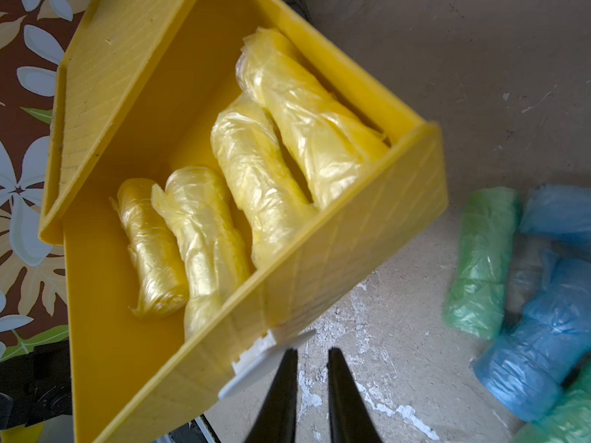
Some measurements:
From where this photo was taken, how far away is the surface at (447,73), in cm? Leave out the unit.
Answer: 25.7
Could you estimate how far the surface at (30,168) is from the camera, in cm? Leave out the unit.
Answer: 51.1
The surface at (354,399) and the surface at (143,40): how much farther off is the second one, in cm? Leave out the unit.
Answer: 6.5
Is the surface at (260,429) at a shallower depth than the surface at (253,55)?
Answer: Yes.
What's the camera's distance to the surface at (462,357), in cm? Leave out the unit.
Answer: 20.1
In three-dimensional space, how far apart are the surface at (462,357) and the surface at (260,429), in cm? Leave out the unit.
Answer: 21.3
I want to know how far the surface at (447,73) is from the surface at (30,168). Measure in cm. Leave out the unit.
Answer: 72.0
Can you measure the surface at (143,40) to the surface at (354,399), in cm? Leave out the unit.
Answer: 17.6
